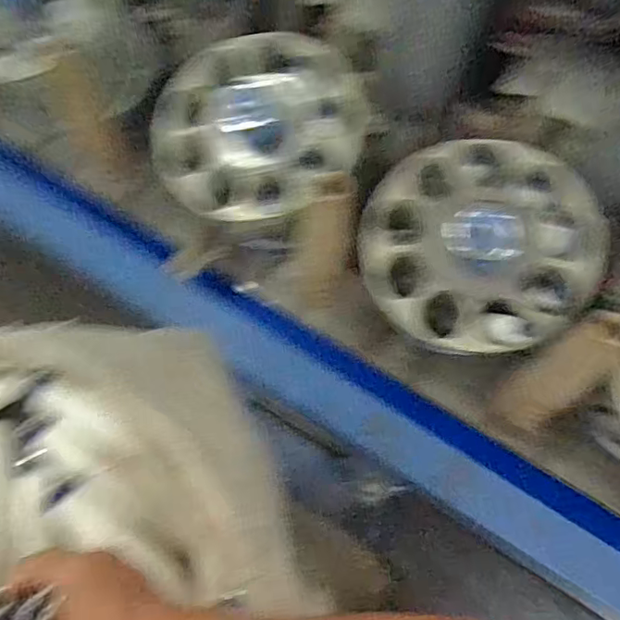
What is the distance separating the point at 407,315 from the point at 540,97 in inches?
14.69

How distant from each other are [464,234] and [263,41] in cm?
36.9

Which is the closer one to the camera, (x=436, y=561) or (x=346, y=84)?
(x=346, y=84)

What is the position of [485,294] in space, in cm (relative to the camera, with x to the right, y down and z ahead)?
(20.1, -1.8, 60.9)

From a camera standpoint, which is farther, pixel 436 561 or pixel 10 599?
pixel 436 561

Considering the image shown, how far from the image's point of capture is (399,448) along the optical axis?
109.0cm

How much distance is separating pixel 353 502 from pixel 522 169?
2.455 feet

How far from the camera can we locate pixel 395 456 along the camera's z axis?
1089mm

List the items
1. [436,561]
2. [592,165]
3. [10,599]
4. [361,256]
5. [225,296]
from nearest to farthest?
[10,599] → [361,256] → [592,165] → [436,561] → [225,296]

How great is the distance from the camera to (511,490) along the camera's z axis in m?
1.035

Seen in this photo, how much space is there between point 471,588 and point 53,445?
0.898 m

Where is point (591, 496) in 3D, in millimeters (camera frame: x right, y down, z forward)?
(571, 378, 1076)

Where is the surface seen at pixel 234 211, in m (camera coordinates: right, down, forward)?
(-0.092, -0.121, 0.651)

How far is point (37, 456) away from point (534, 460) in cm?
95.0

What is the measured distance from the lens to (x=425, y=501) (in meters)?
1.069

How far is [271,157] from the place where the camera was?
66.3cm

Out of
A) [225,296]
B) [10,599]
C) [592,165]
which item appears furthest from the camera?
[225,296]

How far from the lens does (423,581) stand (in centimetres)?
104.4

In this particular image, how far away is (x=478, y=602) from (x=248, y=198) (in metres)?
0.880

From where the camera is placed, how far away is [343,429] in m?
1.101

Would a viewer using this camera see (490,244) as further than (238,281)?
No

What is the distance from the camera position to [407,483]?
1.077 m

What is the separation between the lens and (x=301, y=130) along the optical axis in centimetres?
64.7
